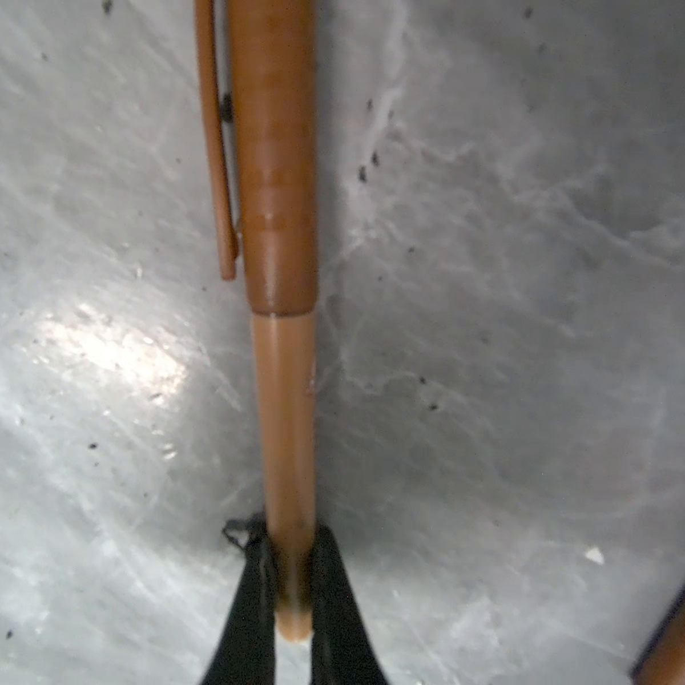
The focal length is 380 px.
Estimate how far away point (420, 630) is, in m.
0.106
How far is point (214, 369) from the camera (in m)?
0.081
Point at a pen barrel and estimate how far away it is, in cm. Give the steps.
Position in the image: (270, 24)
Edges: (237, 158), (315, 157)
Apparent size = sqrt((315 - 237)^2 + (158 - 157)^2) = 78 px
Physical size ≈ 1.2 cm
Distance = focal length * physical size / apparent size = 380 * 1.2 / 78 = 5.8 cm
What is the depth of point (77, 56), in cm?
6.3
